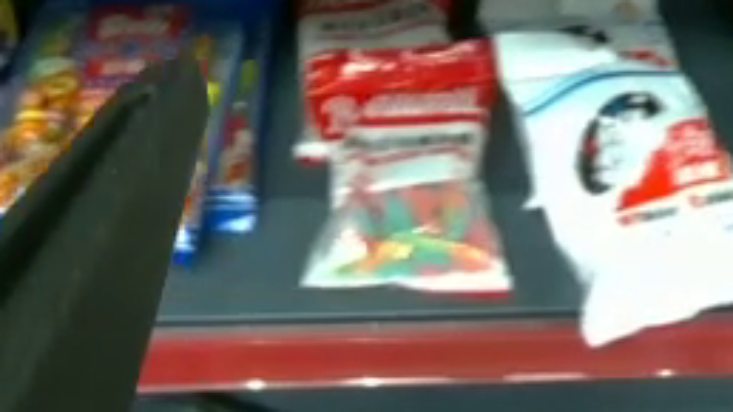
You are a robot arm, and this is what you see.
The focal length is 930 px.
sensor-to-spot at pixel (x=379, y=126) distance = 57.6 centimeters
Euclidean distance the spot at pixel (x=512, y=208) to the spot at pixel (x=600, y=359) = 10.2 centimeters
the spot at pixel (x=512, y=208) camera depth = 56.1 centimeters
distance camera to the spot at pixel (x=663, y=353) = 52.5 centimeters
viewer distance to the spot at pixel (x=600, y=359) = 53.4 centimeters
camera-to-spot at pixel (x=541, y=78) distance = 53.9 centimeters
